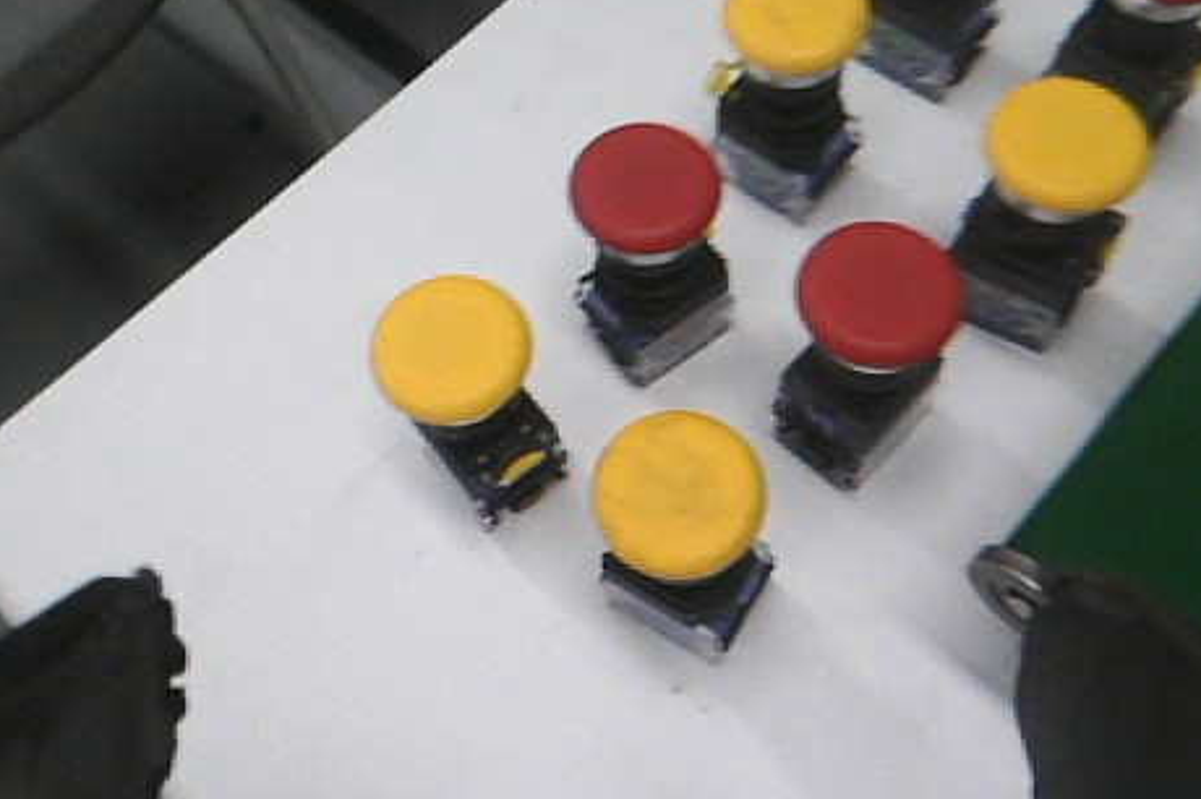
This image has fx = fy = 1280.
Measuring how far the yellow button cap @ x=1063, y=139 is from the red button @ x=878, y=296, with the tape's end hooked on the yellow button cap @ x=1063, y=139, which way does the tape run across the photo: left or right?
Left
The arm must reach the red button @ x=878, y=296, starting from the yellow button cap @ x=1063, y=139; which direction across the image is that, left or right?
Left
